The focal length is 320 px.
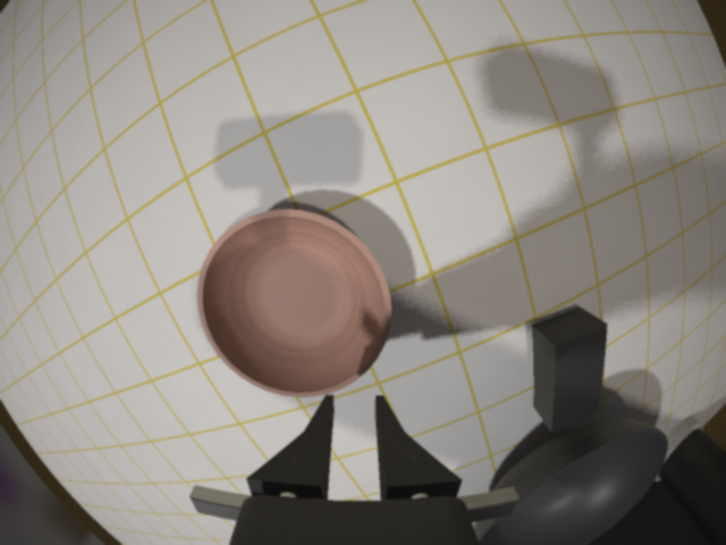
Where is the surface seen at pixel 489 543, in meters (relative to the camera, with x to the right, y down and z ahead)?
(0.110, 0.235, 0.193)

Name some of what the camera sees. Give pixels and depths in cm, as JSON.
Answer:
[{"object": "block", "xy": [568, 367], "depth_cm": 15.1}, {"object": "bowl", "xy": [294, 303], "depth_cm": 16.8}]

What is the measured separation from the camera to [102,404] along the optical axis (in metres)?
0.199

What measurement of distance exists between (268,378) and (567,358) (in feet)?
0.540

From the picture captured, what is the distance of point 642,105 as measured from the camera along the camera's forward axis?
0.453 ft

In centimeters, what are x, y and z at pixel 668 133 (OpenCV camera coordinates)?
(22.2, -10.1, 14.1)

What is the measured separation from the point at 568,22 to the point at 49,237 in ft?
1.297

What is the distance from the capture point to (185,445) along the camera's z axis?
204mm

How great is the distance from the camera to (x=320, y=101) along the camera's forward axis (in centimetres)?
14.6

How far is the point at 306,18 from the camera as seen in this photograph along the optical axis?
13.3 cm

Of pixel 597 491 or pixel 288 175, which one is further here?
pixel 597 491

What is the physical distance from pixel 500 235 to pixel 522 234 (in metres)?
0.014

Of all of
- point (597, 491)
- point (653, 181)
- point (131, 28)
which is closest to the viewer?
point (131, 28)

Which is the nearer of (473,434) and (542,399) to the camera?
(542,399)

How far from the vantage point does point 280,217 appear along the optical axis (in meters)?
0.134

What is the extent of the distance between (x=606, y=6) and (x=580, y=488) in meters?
0.407

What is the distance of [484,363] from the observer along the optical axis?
18.2 cm

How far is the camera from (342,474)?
20.6 cm
